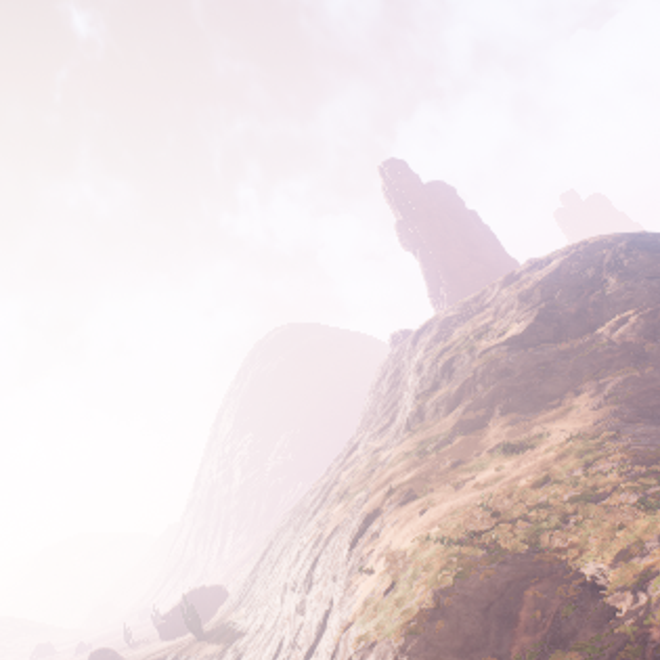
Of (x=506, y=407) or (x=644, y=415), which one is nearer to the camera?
(x=644, y=415)

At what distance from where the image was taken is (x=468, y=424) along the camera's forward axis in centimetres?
5277

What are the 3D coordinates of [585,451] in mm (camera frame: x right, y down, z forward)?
(12391, 5680, 39008)

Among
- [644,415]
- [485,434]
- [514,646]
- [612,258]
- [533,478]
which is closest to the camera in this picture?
[514,646]

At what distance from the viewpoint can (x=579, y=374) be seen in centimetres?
5306

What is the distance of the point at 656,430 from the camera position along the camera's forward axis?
138 ft

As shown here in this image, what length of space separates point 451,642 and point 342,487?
37774mm

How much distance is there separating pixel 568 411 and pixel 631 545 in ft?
65.2

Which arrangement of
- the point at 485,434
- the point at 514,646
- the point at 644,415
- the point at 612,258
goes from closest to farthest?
the point at 514,646 → the point at 644,415 → the point at 485,434 → the point at 612,258

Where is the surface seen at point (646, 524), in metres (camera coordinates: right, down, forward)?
(11.48, 6.97, 30.06)

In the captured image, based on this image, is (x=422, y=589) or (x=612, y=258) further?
(x=612, y=258)

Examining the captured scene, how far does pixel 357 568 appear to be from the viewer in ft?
127

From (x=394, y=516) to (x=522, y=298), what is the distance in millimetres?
34030

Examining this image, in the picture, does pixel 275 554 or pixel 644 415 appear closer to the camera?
pixel 644 415

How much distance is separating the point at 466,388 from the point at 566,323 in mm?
10534

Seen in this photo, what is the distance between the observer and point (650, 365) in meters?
49.9

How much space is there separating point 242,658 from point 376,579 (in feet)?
89.0

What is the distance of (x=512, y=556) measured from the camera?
101 feet

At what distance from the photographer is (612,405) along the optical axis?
4682 cm

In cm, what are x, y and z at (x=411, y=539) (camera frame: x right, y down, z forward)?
(348, 995, 3685)

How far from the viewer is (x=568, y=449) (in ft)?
132

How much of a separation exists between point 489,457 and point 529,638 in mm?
19029

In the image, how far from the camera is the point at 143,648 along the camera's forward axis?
276 ft
